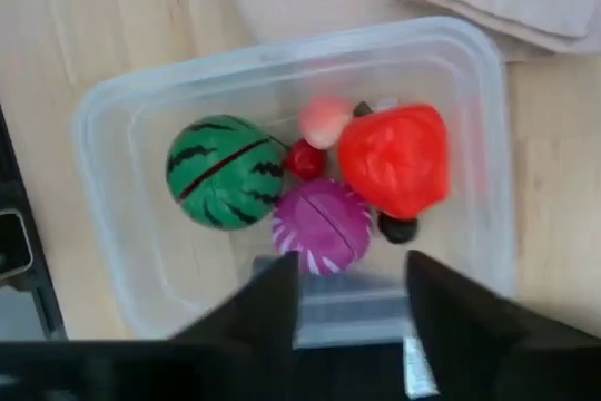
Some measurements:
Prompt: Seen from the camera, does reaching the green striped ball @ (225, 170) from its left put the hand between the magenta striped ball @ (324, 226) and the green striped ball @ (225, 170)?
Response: No.

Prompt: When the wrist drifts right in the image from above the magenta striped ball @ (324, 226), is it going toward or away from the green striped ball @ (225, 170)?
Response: Away from.

